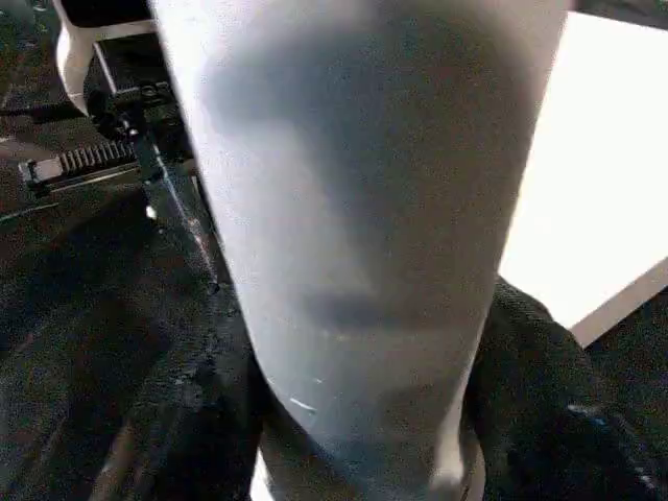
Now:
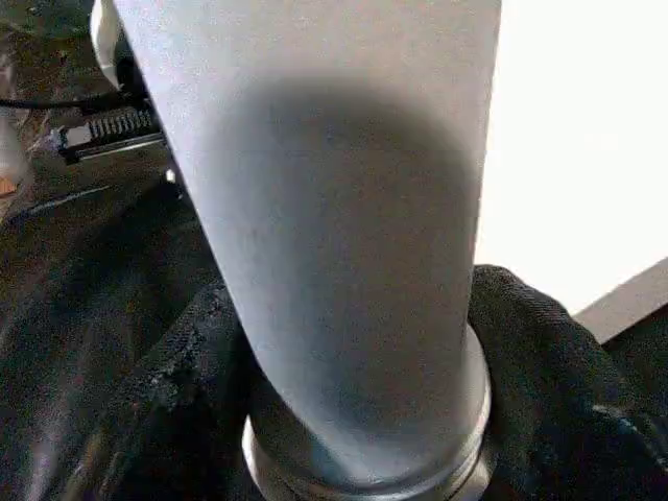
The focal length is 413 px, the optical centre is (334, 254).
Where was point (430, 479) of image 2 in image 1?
out of view
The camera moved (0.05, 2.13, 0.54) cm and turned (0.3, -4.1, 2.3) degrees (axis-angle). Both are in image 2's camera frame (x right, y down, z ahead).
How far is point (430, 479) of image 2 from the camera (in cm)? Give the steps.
Match in image 1: out of view, so can't triangulate
Depth ≈ 7.8 cm
